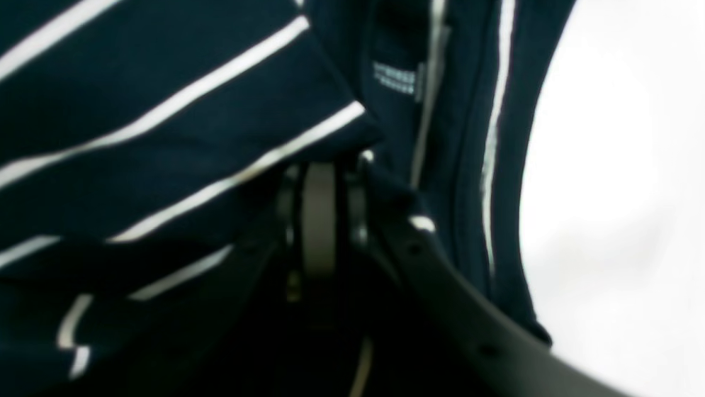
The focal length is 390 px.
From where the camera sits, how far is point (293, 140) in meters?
0.12

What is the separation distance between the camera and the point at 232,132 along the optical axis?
0.379ft

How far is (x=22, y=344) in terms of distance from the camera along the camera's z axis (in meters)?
0.12

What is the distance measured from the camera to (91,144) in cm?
11.1

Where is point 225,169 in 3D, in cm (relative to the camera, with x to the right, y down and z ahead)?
(-3.9, -0.9, 11.7)

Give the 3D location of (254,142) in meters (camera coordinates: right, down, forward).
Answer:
(-0.030, -0.017, 0.116)

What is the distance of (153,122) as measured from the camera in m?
0.11

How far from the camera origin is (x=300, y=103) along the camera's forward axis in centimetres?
11.6

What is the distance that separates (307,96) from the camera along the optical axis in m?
0.12

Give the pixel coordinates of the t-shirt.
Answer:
(91,135)

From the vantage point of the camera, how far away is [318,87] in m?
0.12
